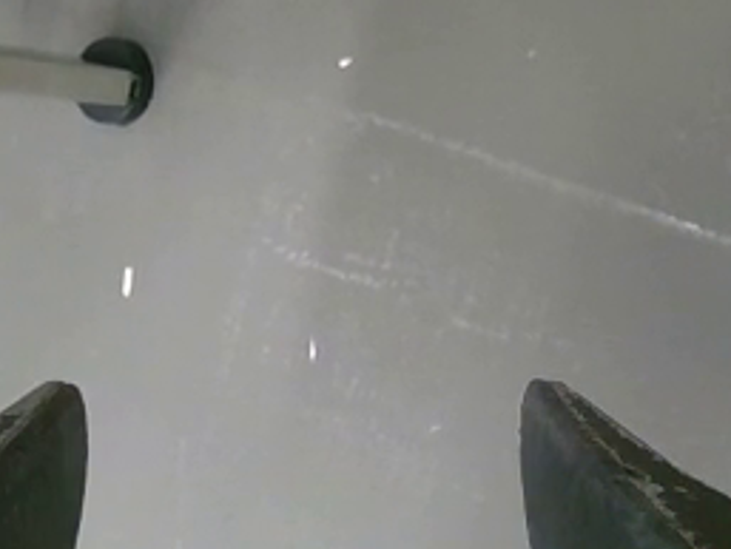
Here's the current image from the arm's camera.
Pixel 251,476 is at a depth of 0.295 metres.
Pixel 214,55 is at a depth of 0.289 metres.
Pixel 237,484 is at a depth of 0.297 metres.
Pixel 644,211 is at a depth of 0.240 metres.
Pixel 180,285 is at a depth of 0.301 metres.
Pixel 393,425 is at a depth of 0.273 metres.
